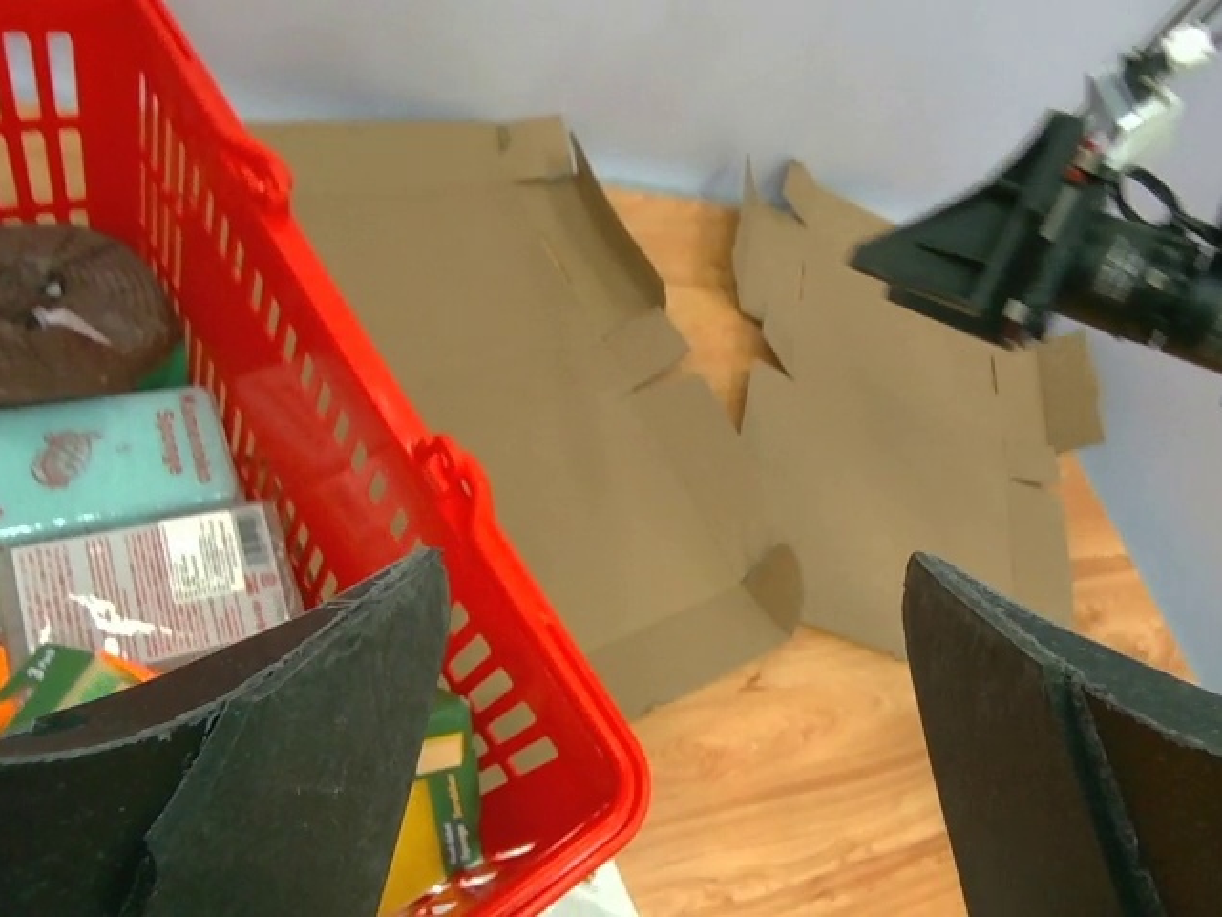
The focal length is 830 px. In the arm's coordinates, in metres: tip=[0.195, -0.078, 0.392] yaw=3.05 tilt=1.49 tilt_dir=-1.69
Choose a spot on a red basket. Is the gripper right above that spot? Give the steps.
Red basket: at (50, 85)
Where the gripper would land: (445, 805)
Gap right in the image ≈ -0.240 m
Gap up in the image ≈ 0.291 m
Image right, in the arm's axes = (cos(yaw), sin(yaw)) = (cos(3.05), sin(3.05)) = (-0.996, 0.091)
Image up, in the arm's axes = (-sin(yaw), cos(yaw)) = (-0.091, -0.996)
Move = gap right × image right + gap up × image up = -0.240 × (-0.996, 0.091) + 0.291 × (-0.091, -0.996) = (0.213, -0.312) m
New position = tip + move = (0.195, -0.078) + (0.213, -0.312) = (0.408, -0.390) m
Distance to move = √(0.213² + (-0.312)²) = 0.378 m
Lined up (within 0.02 m)? 0.378 ≥ 0.02, so no
